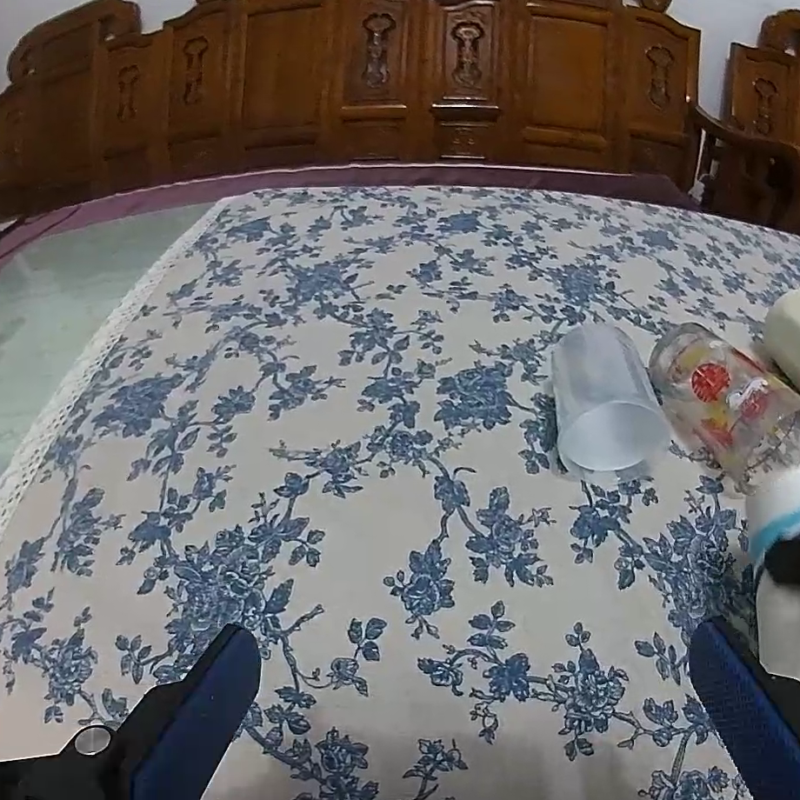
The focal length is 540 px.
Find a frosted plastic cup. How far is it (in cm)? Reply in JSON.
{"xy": [610, 419], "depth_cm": 27.2}
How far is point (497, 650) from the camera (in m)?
0.217
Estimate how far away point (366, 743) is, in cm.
18.5
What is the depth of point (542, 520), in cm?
26.7
